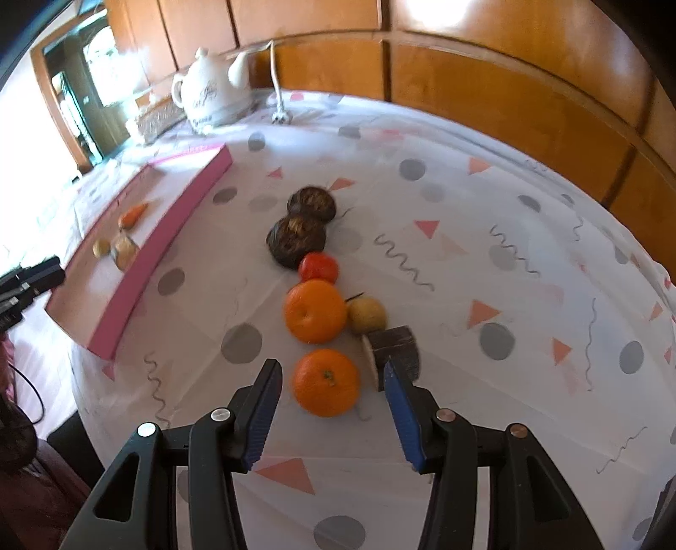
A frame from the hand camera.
1. To reach the red tomato at (x=317, y=264), does the small carrot at (x=127, y=220) need to go left or right, judging by the image?
right
2. The tan round fruit at (x=367, y=316) is where the small carrot at (x=127, y=220) needs to go. Does it have to move closer to the camera or farther from the camera?
closer
3. Toward which side of the frame must the tan round fruit at (x=367, y=316) be moved to get to the small carrot at (x=127, y=220)? Say left or right.
left
4. Would the dark wrinkled fruit at (x=296, y=235) be too wide to fit between fingers spread 20 mm apart?
yes
5. Is the small carrot at (x=127, y=220) closer to the camera than the dark brown cylindrical chunk at (x=395, y=342)? Answer closer if so, farther if not.
farther
6. Would a person carrying the small carrot at (x=127, y=220) over to the dark brown cylindrical chunk at (x=395, y=342) have to move it toward the right or the left side of the photo?
right
